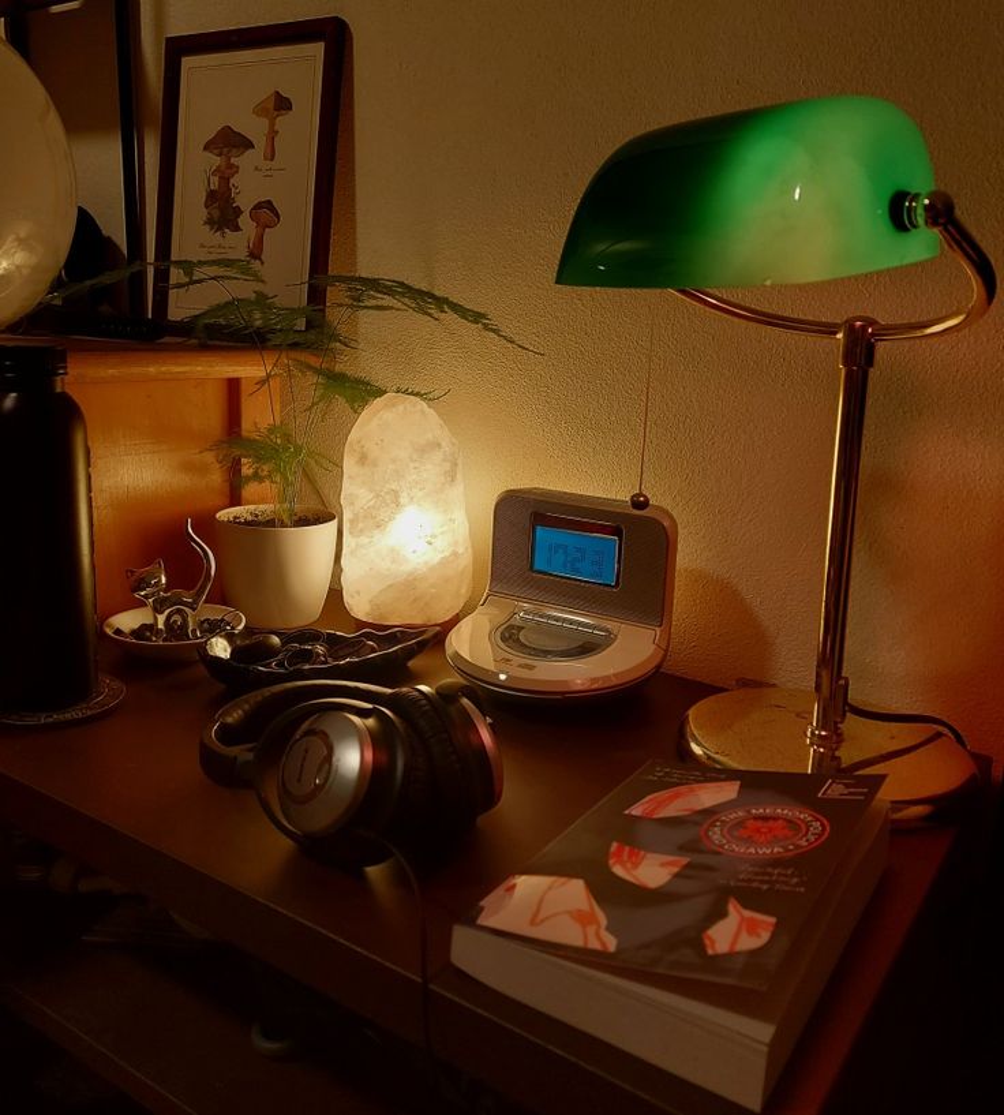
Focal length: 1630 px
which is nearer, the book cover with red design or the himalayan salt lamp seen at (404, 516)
The book cover with red design.
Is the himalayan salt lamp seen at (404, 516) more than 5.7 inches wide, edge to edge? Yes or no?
No.
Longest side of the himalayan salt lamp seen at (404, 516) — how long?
About 5.9 inches.
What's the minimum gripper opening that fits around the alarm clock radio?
About 5.6 inches.
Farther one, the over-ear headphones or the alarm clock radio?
The alarm clock radio.
